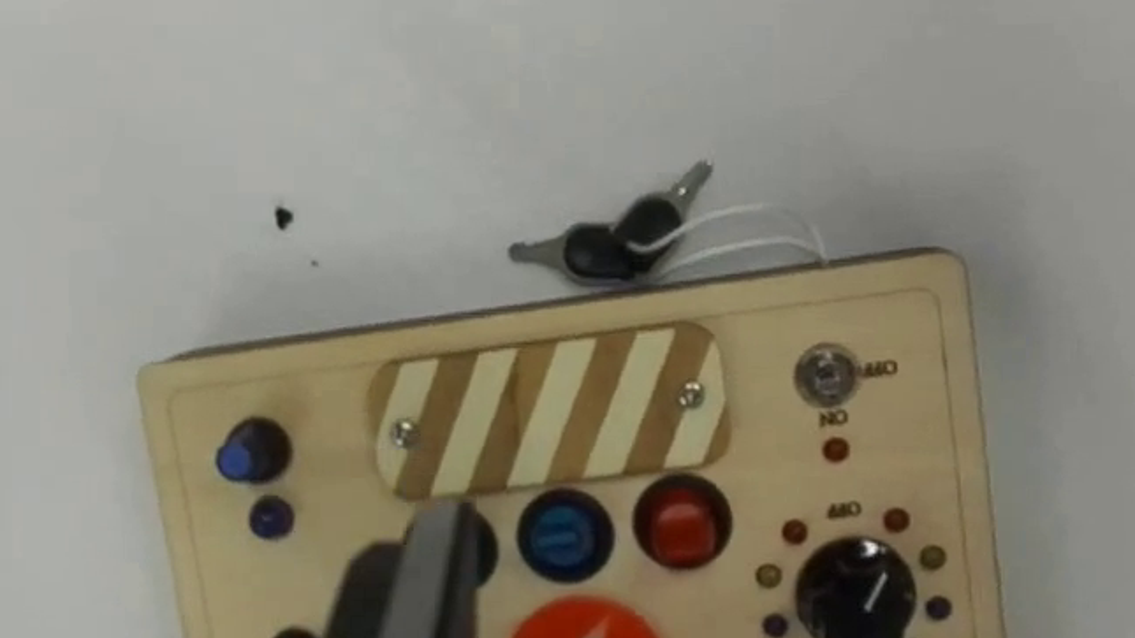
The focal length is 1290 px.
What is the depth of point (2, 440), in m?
0.350
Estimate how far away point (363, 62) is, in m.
0.324
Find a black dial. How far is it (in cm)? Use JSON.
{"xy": [852, 586], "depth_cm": 28.0}
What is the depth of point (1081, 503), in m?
0.313
